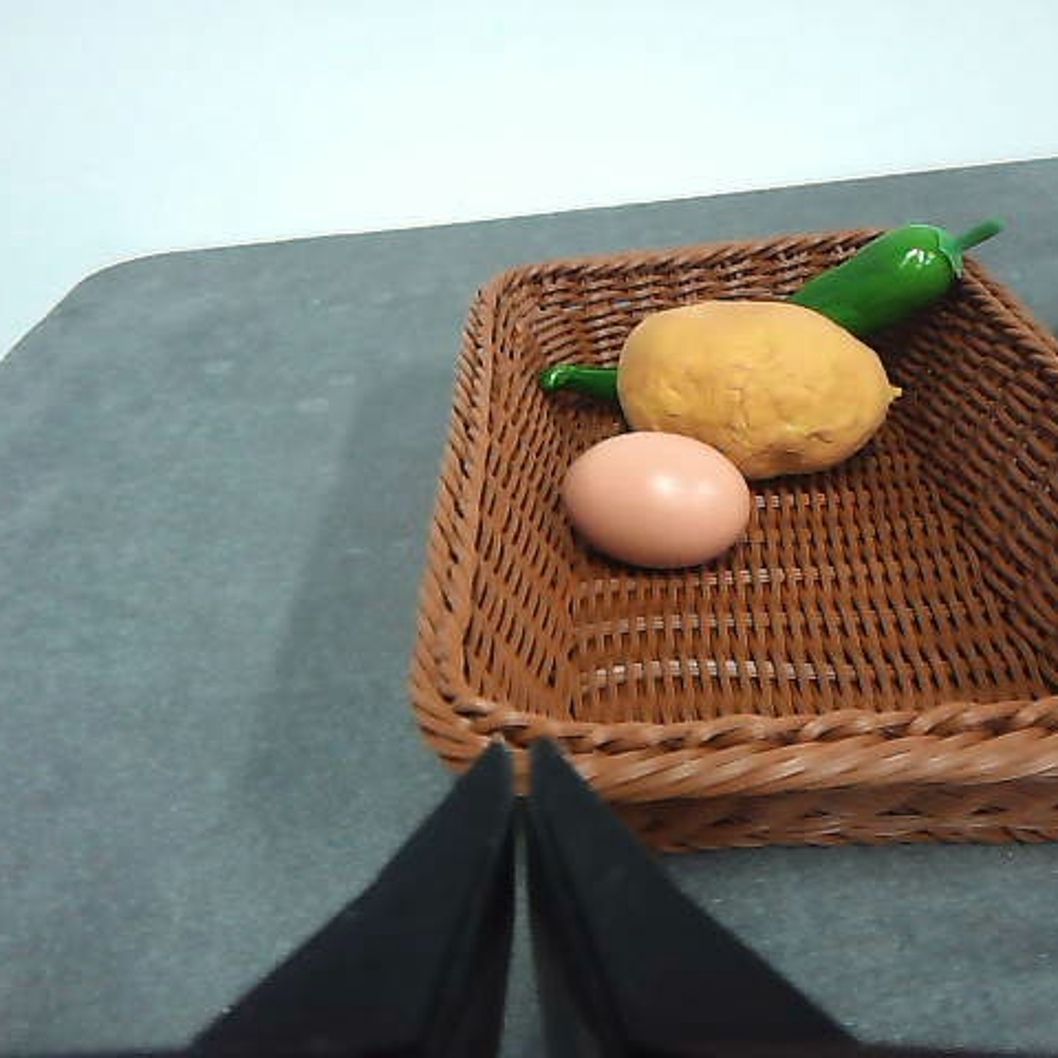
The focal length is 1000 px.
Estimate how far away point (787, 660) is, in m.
0.29
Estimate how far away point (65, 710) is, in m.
0.31
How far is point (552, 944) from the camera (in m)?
0.10
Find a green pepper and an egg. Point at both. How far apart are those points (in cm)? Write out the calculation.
Green pepper: pixel (873, 276), depth ≈ 37.5 cm
Egg: pixel (657, 497), depth ≈ 30.5 cm
Offset in the image plane ≈ 12.3 cm
Depth offset = 37.5 - 30.5 = 7.0 cm
Total distance = √(offset in the image plane² + depth offset²) = √(12.3² + 7.0²) = 14.2 cm
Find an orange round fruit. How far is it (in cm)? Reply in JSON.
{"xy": [757, 384], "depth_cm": 32.8}
